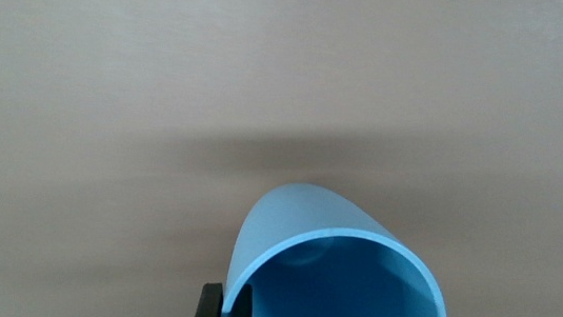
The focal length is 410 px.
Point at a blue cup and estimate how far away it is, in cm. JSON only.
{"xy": [326, 271], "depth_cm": 24.4}
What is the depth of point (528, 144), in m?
0.324
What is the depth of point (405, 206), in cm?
33.0
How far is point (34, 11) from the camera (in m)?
0.293
